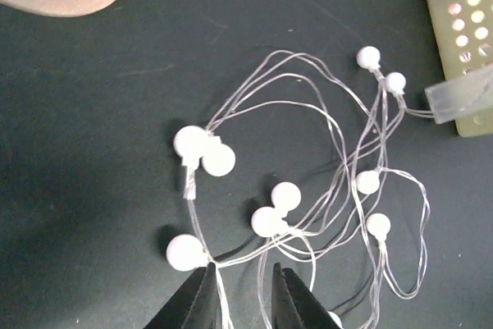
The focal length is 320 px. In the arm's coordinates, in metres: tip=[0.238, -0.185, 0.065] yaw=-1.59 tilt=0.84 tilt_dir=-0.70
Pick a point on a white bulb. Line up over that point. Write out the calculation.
White bulb: pixel (186, 254)
Spot straight below the gripper: (177, 266)
Offset right in the picture ≈ 0.003 m
Offset up in the picture ≈ 0.005 m
Picture right, in the arm's axes = (cos(yaw), sin(yaw)) = (cos(-1.59), sin(-1.59)) = (-0.019, -1.000)
Picture up, in the arm's axes = (-sin(yaw), cos(yaw)) = (1.000, -0.019)
Move = offset right · picture right + offset up · picture up = 0.003 · (-0.019, -1.000) + 0.005 · (1.000, -0.019) = (0.005, -0.003) m
New position = tip + move = (0.238, -0.185) + (0.005, -0.003) = (0.243, -0.188) m
Length of the move = √(0.005² + (-0.003)²) = 0.006 m
Lined up before moving (within 0.02 m)? 0.006 < 0.02, so yes
